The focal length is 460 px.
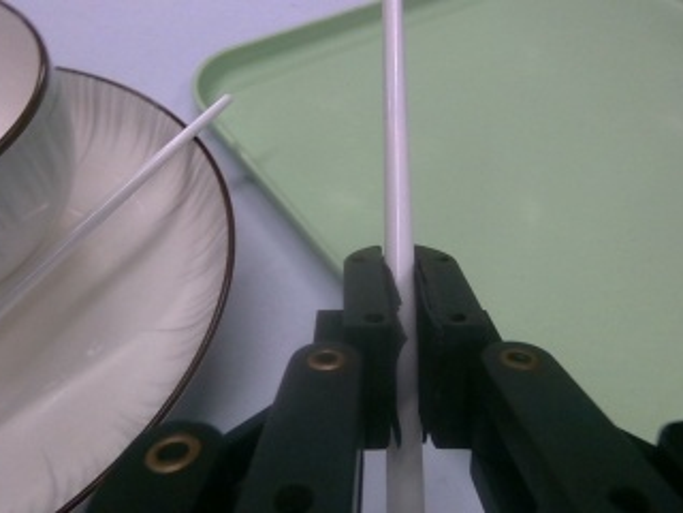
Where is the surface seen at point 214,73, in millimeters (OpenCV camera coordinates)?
(-63, -91, 231)

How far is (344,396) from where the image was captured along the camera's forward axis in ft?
0.199

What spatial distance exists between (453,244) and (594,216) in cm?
7.6

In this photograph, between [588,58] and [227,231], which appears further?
[588,58]

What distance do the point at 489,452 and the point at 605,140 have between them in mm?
238

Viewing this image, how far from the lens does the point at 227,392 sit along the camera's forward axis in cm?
15.7

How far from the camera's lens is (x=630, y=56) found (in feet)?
0.977

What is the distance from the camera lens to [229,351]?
0.164 metres

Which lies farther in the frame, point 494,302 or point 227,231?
point 494,302

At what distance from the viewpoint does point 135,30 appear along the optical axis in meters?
0.257

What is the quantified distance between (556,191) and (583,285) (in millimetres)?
52

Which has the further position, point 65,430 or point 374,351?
point 65,430

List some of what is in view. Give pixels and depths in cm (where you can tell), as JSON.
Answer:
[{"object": "chopstick", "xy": [395, 161]}, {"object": "white plate", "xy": [146, 353], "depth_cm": 15.0}, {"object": "green tray", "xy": [583, 169], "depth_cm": 23.3}]

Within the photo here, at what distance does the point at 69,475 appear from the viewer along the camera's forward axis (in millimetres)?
127

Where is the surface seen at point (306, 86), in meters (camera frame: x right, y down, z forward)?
(-0.018, -0.088, 0.241)

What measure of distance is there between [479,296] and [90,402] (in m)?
0.142

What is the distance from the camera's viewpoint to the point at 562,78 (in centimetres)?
27.4

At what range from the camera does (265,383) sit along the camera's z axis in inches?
6.27
